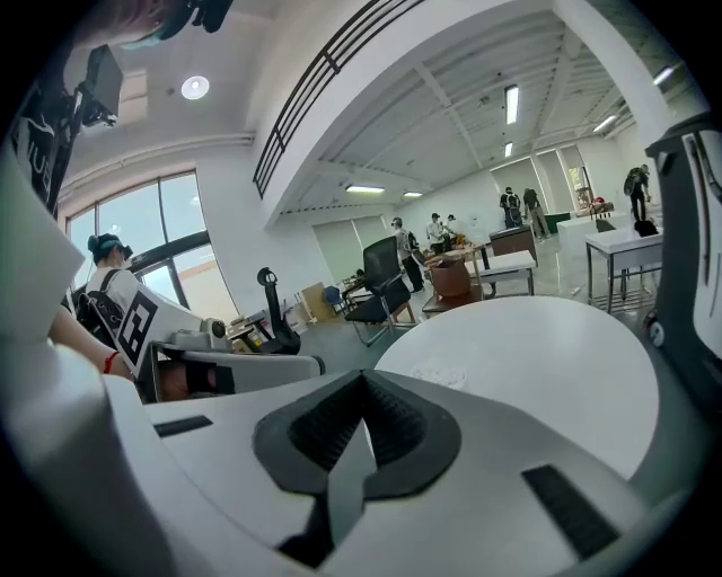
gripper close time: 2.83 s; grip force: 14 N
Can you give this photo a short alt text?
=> A fisheye view past a gripper shows people working in a bright, high-ceilinged room with desks and chairs.
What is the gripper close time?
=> 2.83 s
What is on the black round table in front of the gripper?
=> The round table is white, not black.
I want to know how far the container at 448,373 is from the camera.
=> It's roughly 0.9 feet from the lens.
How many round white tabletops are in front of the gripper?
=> There is one round white tabletop.
